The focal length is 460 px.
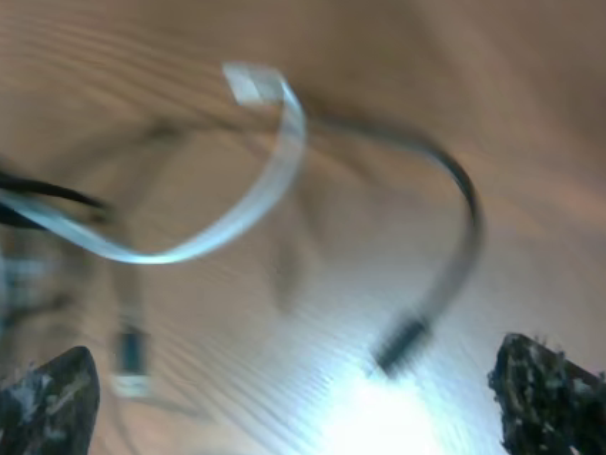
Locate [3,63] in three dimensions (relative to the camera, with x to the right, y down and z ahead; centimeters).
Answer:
(-33.3, -18.3, 49.6)

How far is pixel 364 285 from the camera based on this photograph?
269mm

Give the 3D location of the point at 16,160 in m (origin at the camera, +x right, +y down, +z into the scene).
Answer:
(-0.299, -0.070, 0.467)

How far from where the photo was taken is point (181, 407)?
1.082 ft

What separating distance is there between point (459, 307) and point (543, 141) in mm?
92

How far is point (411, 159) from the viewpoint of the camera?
261mm

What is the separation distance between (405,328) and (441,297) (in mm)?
26

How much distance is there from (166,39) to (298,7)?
0.125 m

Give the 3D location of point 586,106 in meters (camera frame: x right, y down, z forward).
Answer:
(0.134, -0.057, 0.222)

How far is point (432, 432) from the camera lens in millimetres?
244

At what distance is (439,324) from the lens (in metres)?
0.247

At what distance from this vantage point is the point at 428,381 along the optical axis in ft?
0.811

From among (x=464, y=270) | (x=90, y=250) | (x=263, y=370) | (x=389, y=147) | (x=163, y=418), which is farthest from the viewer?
(x=90, y=250)

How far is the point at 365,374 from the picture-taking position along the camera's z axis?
0.264 m

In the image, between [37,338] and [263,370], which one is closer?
[263,370]

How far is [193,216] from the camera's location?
33.9 cm

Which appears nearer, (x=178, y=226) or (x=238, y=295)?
(x=238, y=295)

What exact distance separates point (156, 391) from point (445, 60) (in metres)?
0.299

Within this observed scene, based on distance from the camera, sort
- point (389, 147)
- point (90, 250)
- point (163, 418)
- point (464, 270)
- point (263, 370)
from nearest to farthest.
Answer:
point (464, 270), point (389, 147), point (263, 370), point (163, 418), point (90, 250)

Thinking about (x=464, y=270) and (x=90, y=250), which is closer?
(x=464, y=270)

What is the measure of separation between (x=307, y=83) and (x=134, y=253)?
192 mm

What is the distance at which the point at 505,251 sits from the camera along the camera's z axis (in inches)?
9.21

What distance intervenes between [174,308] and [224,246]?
65 mm
